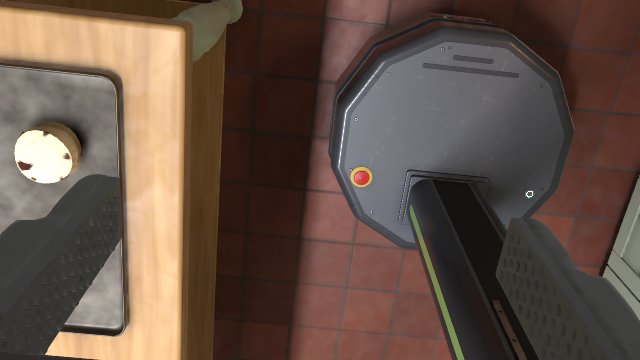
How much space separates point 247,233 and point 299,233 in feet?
0.477

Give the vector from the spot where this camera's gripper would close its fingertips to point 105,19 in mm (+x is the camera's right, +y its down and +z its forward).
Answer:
(-193, -159, 346)

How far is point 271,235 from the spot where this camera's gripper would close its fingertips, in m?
1.424

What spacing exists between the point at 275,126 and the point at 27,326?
135.0 cm

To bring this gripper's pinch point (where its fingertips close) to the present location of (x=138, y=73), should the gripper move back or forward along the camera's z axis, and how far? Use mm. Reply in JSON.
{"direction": "forward", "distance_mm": 363}

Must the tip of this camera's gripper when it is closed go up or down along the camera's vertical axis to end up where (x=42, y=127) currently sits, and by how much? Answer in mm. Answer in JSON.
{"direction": "up", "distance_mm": 63}

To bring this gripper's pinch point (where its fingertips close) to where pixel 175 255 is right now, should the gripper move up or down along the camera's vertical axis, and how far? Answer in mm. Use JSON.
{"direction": "down", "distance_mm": 68}

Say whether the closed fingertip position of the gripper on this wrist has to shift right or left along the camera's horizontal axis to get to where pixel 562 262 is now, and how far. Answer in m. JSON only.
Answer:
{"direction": "right", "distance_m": 0.062}

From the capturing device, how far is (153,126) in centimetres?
54.7

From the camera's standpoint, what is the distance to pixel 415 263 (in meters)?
1.609

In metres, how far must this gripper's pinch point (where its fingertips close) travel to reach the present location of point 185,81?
0.406

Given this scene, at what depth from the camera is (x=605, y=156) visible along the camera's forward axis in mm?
1478

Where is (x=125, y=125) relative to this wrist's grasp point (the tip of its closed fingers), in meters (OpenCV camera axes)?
(-0.188, -0.067, 0.384)

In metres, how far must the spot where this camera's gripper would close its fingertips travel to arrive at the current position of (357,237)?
1.424

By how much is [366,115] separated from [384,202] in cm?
20.5

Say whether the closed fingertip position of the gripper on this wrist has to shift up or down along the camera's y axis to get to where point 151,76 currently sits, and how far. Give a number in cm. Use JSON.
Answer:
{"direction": "up", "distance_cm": 11.1}

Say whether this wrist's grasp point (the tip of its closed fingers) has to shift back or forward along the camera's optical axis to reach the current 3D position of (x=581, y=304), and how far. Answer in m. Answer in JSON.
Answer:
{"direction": "back", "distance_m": 0.040}

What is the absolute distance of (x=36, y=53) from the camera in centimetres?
51.9

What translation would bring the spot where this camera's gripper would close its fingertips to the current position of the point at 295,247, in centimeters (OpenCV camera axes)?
(-6.8, 17.7, 142.6)

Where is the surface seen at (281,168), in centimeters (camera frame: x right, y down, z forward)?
(-10.2, -3.1, 149.3)
